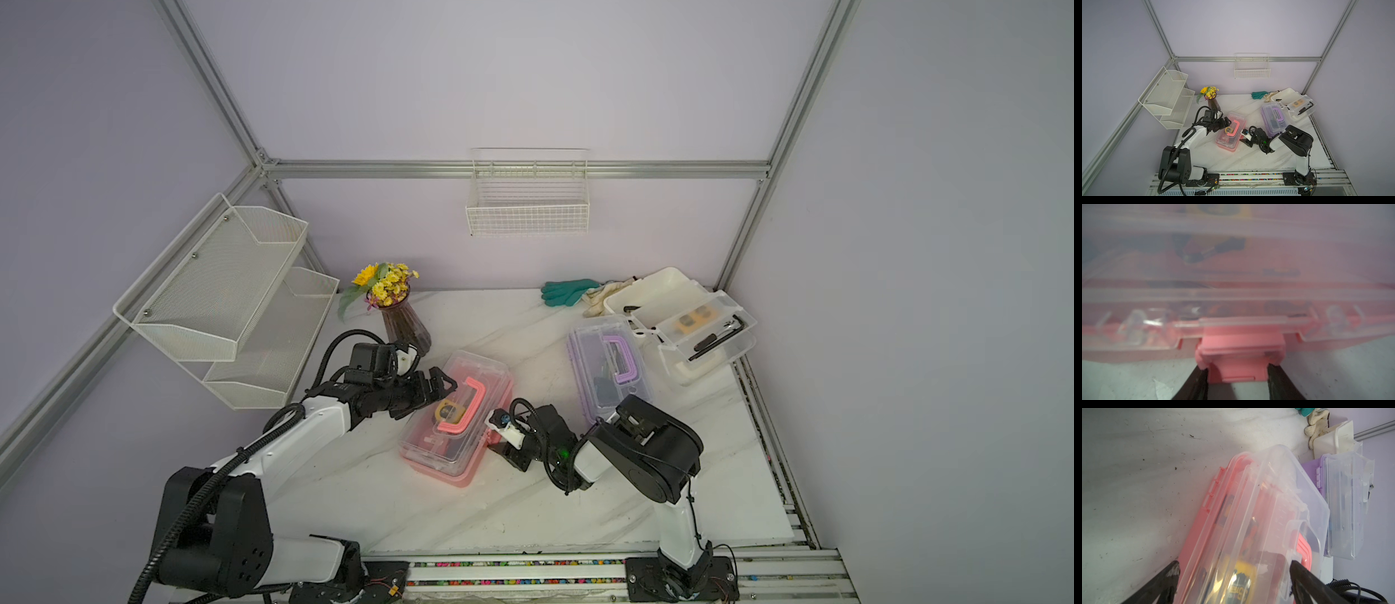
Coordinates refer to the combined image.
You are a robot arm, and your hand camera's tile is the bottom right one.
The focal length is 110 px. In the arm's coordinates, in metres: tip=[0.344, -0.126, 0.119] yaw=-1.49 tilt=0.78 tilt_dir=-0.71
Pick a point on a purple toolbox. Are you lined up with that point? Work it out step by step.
Purple toolbox: at (1319, 476)
Where the gripper would land, going straight down: (1200, 540)
Gap right in the picture ≈ 0.297 m
Gap up in the picture ≈ 0.131 m
Picture right, in the arm's axes = (cos(yaw), sin(yaw)) = (cos(-1.49), sin(-1.49)) = (0.081, -0.997)
Picture up, in the arm's axes = (-sin(yaw), cos(yaw)) = (0.997, 0.081)
Move = gap right · picture right + gap up · picture up = 0.297 · (0.081, -0.997) + 0.131 · (0.997, 0.081) = (0.155, -0.285) m
New position = tip + move = (0.344, -0.126) + (0.155, -0.285) = (0.499, -0.411) m
Distance to move = √(0.155² + (-0.285)²) = 0.324 m
Lined up (within 0.02 m)? 0.324 ≥ 0.02, so no
